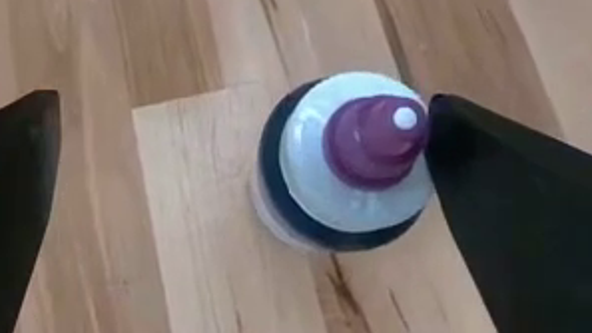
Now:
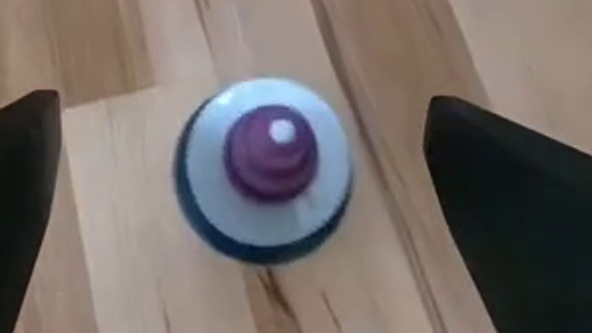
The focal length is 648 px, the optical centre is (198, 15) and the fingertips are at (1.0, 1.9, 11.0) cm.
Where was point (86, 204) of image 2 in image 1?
[157, 202]
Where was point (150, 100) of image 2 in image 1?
[220, 101]
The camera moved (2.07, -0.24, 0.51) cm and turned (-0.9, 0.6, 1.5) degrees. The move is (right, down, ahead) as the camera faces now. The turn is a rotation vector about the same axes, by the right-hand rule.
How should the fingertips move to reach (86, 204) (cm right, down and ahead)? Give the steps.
In image 1: (157, 202)
Lens distortion: small
Without the rotation = (157, 202) rotated by (0.9, -0.6, -1.5) degrees = (155, 192)
Disparity in x = 155 - 86 = 69 px
Pixels from centre = 155 - 198 = -43 px
Depth = (focal length * move right - pixels from centre * move ahead) / disparity = (648 * 2.07 - (-43) * 0.51) / 69 = (1341.36 - (-21.93)) / 69 = 1363.29 / 69 = 19.8 cm
Right of the camera = (x - centre x) * depth / focal length = (86 - 198) * 19.8 / 648 = -3.4 cm
Down from the camera = (y - centre y) * depth / focal length = (204 - 15) * 19.8 / 648 = 5.8 cm
From the fingertips = (right, down, depth) - fingertips = (-3.4, 5.8, 19.8) - (1.0, 1.9, 11.0) = (-4.4, 3.9, 8.8) cm
Between the fingers? no
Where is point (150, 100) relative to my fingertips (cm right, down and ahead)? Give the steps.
In image 1: (220, 101)
Lens distortion: small
Without the rotation = (220, 101) rotated by (0.9, -0.6, -1.5) degrees = (215, 90)
Disparity in x = 215 - 150 = 65 px
Pixels from centre = 215 - 198 = 17 px
Depth = (focal length * move right - pixels from centre * move ahead) / disparity = (648 * 2.07 - 17 * 0.51) / 65 = (1341.36 - 8.67) / 65 = 1332.69 / 65 = 20.5 cm
Right of the camera = (x - centre x) * depth / focal length = (150 - 198) * 20.5 / 648 = -1.5 cm
Down from the camera = (y - centre y) * depth / focal length = (100 - 15) * 20.5 / 648 = 2.7 cm
From the fingertips = (right, down, depth) - fingertips = (-1.5, 2.7, 20.5) - (1.0, 1.9, 11.0) = (-2.5, 0.8, 9.5) cm
Between the fingers? no
